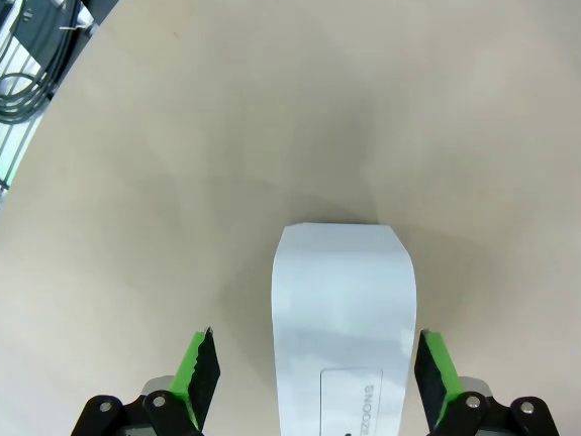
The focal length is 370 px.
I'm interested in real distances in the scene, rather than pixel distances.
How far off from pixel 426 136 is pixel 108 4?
32.0cm

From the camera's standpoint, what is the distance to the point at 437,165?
6.47 inches

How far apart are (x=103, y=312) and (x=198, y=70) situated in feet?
0.512

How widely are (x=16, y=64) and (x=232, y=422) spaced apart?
43.3 cm

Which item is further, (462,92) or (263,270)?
(263,270)

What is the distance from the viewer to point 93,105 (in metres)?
0.177

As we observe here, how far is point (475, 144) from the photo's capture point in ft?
0.523

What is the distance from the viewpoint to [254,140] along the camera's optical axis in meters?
0.172

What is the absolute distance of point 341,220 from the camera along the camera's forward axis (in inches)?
6.93

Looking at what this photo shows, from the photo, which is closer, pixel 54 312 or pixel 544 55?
pixel 544 55

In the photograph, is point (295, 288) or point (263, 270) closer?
point (295, 288)

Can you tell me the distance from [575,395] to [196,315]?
270 mm

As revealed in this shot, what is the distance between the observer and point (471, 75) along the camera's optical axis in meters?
0.152

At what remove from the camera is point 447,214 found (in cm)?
16.9

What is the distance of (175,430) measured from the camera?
0.256ft

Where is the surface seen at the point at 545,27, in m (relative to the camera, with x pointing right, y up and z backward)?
(0.132, 0.101, -0.139)

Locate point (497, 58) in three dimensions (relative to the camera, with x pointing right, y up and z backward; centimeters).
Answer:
(10.1, 8.0, -14.8)

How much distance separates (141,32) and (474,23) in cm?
16.8

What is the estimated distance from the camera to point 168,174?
0.593 feet

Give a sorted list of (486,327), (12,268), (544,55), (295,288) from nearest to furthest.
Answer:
(295,288) < (544,55) < (486,327) < (12,268)

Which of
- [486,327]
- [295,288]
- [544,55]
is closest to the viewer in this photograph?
[295,288]

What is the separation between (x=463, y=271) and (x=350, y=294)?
9.4cm

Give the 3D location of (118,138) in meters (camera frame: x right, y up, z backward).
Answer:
(-0.092, 0.043, -0.179)
